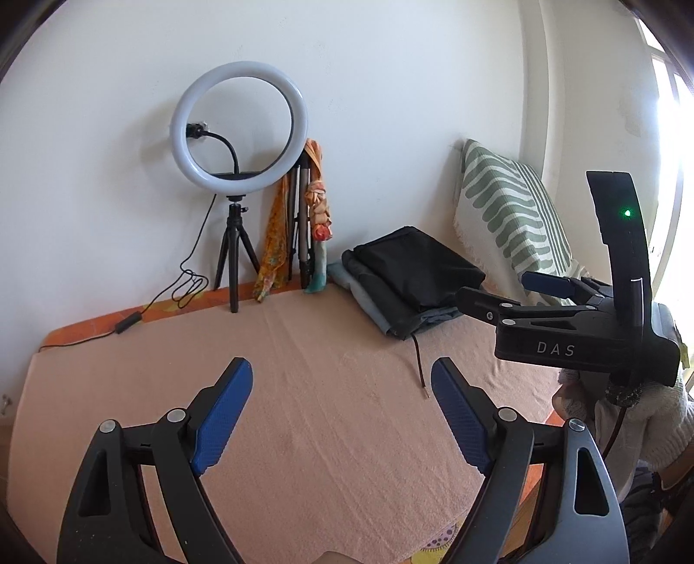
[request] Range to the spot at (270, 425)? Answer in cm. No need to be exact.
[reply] Approximately 28 centimeters.
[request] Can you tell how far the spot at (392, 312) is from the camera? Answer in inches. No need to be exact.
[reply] Approximately 18 inches.
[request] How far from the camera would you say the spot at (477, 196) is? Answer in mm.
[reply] Approximately 707 millimeters.
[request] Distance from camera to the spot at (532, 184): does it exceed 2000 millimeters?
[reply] No.
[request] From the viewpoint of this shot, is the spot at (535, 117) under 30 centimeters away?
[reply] No.
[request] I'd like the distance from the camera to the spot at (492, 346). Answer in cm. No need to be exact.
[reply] Approximately 44 centimeters.
